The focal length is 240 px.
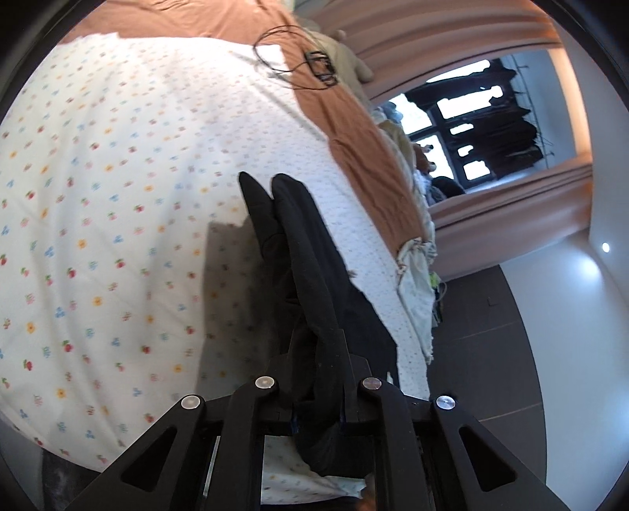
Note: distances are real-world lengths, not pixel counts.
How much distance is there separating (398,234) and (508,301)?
1397 millimetres

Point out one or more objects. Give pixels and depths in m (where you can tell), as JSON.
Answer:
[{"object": "floral sheet", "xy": [118, 197], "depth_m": 0.148}, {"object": "large black garment", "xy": [303, 236]}, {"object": "brown blanket", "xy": [354, 130], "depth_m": 0.724}, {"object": "window", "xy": [462, 129]}]

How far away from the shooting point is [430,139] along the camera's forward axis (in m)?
2.063

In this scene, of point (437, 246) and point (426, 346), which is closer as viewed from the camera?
point (426, 346)

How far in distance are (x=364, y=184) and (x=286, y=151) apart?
1.431 ft

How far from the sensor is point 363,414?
0.066m

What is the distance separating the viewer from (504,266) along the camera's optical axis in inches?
68.50

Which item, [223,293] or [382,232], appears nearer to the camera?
[223,293]

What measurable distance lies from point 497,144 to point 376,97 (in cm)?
123.0

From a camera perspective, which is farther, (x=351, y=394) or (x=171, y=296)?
(x=171, y=296)

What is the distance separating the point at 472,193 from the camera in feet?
4.703

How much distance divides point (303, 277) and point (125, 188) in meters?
0.183

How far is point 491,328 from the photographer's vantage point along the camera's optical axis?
1485 millimetres

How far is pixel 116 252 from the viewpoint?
141 mm

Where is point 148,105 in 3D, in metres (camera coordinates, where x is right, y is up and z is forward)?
(-0.197, 0.197, 0.181)

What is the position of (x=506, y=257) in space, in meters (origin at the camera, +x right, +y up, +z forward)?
(1.719, 0.135, 1.676)

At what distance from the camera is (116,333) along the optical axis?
0.125 metres

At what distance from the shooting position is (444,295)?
1.969 meters
